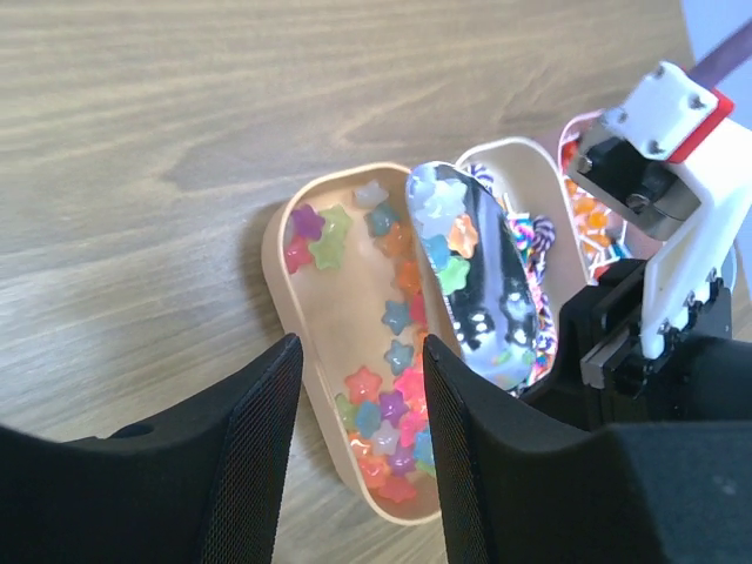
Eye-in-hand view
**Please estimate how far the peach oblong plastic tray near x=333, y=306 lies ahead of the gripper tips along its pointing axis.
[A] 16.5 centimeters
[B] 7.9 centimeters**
[B] 7.9 centimeters

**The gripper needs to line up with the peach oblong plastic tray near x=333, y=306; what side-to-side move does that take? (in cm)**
left: 2.0 centimeters

